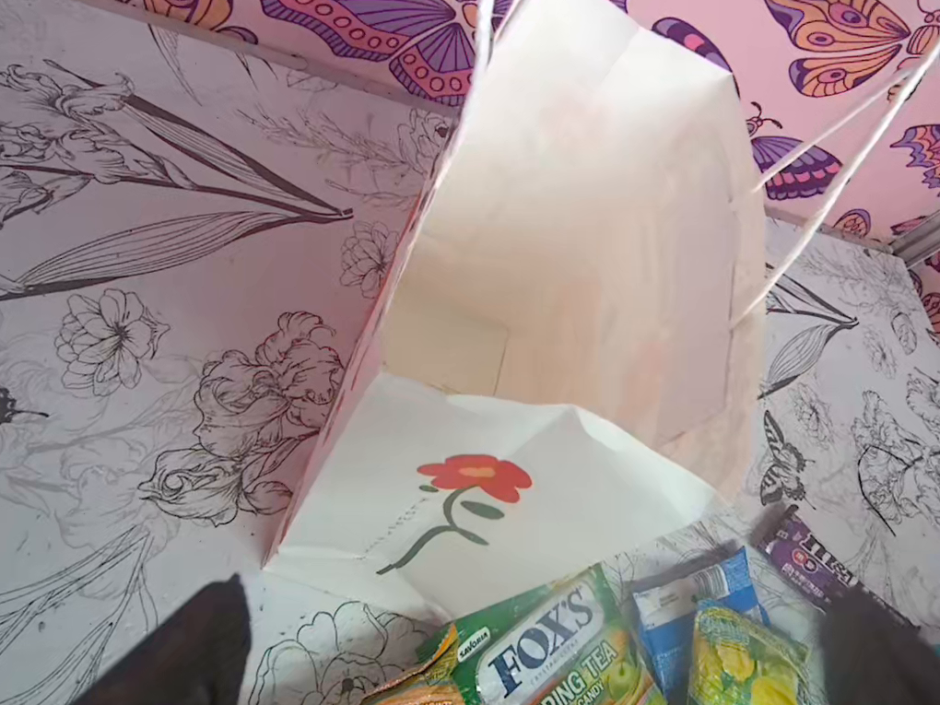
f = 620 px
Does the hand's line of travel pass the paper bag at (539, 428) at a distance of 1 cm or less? No
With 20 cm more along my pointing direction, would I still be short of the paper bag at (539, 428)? No
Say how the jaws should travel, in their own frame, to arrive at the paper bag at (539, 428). Right by 0.4 cm, down by 3.2 cm, forward by 8.1 cm
